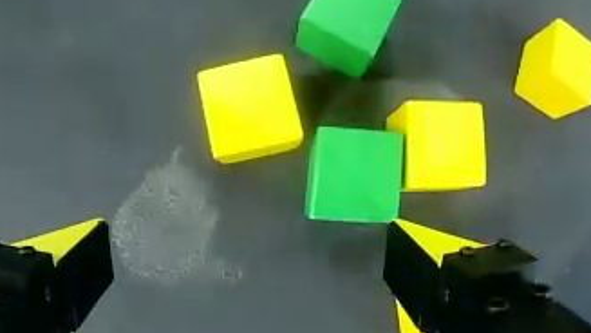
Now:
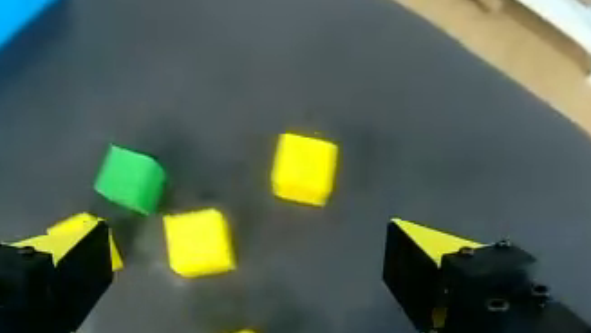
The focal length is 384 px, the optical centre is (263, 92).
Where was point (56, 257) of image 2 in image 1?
on the gripper
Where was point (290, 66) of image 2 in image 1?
out of view
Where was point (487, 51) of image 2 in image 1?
hidden
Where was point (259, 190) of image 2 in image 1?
[503, 85]
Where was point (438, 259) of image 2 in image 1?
on the gripper
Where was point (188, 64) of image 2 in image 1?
out of view
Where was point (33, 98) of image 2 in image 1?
out of view
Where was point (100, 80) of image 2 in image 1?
out of view
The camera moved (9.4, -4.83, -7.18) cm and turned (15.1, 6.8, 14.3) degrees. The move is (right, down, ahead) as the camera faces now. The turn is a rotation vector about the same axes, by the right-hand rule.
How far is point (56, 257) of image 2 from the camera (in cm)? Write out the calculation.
Same point in image 1: it moves with the camera, so can't triangulate
Depth by eye: about 7.4 cm
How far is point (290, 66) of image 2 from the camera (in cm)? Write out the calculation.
Same point in image 1: out of view, so can't triangulate
Depth by eye: about 27.8 cm
